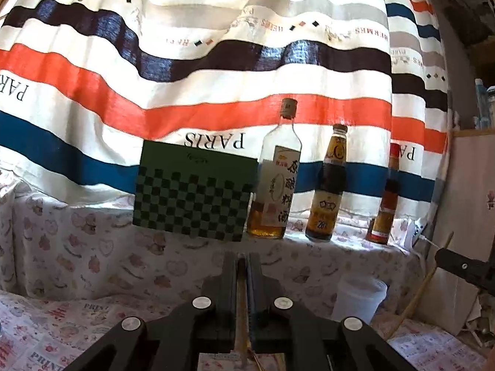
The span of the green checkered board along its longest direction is 17.1 cm.
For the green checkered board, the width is 9.2 cm.
